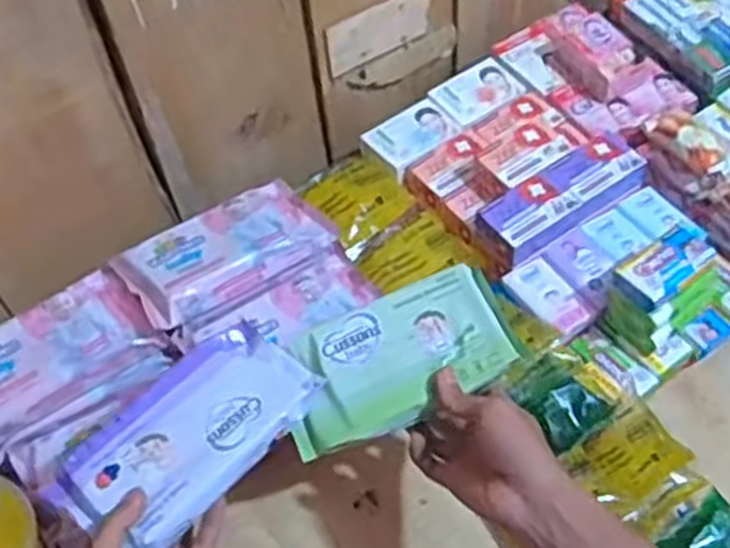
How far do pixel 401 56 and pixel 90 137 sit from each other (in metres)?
0.335

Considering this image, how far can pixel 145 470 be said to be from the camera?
59.5cm

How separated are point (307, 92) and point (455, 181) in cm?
18.6

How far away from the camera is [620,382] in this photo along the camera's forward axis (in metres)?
0.744

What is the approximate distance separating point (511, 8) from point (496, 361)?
1.719ft

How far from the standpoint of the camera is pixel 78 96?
31.62 inches

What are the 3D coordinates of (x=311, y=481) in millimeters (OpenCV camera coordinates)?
(-47, 184, 759)

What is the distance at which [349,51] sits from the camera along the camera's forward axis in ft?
3.020

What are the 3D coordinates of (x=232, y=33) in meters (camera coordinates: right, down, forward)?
(-0.121, -0.221, 0.844)

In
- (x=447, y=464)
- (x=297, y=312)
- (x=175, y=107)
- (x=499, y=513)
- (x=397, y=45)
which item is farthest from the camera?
(x=397, y=45)

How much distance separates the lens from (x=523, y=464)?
56.5 cm

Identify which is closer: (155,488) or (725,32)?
(155,488)

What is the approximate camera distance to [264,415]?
2.031 ft

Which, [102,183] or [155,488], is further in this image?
[102,183]

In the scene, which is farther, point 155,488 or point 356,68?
point 356,68

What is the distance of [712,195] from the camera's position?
32.89 inches

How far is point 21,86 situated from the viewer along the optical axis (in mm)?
768

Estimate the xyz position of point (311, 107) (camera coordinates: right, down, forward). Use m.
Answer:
(-0.055, -0.175, 0.947)

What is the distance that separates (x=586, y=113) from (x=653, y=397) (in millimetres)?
319

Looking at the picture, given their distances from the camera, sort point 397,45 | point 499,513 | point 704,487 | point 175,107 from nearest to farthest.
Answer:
point 499,513
point 704,487
point 175,107
point 397,45

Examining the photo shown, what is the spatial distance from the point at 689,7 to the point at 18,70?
2.316 ft

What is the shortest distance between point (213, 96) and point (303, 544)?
439 mm

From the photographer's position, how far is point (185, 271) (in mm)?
766
